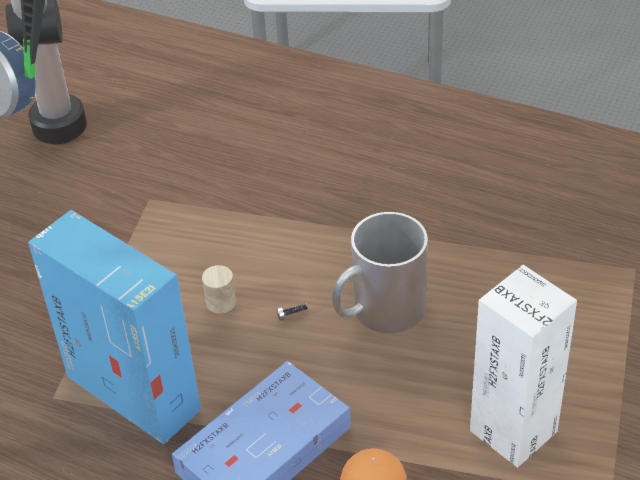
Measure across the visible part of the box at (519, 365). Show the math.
Physical size ≈ 9.2 cm
Endpoints: (475, 359), (565, 373)
Apparent size = √((565 − 475)² + (373 − 359)²) = 91 px
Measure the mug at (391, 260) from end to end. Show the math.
Physical size ≈ 13.9 cm
Endpoints: (369, 328), (407, 215)
Apparent size = √((407 − 369)² + (328 − 215)²) = 119 px
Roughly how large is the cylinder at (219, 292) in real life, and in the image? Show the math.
Physical size ≈ 5.4 cm
Endpoints: (215, 266), (222, 312)
Apparent size = √((222 − 215)² + (312 − 266)²) = 47 px
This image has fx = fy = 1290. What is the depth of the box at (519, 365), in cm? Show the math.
Distance from the camera = focal length × physical size / apparent size = 1290 × 9.2 / 91 = 130.4 cm
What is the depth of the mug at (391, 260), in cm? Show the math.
Distance from the camera = focal length × physical size / apparent size = 1290 × 13.9 / 119 = 150.7 cm
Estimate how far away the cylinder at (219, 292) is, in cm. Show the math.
Distance from the camera = focal length × physical size / apparent size = 1290 × 5.4 / 47 = 148.2 cm
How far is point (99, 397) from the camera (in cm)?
142.0
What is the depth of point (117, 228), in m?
1.613
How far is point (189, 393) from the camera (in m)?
1.373
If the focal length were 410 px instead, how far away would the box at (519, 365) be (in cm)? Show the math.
Distance from the camera = focal length × physical size / apparent size = 410 × 9.2 / 91 = 41.5 cm
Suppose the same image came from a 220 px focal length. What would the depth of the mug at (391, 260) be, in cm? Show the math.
Distance from the camera = focal length × physical size / apparent size = 220 × 13.9 / 119 = 25.7 cm
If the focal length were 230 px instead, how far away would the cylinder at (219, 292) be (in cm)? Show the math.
Distance from the camera = focal length × physical size / apparent size = 230 × 5.4 / 47 = 26.4 cm
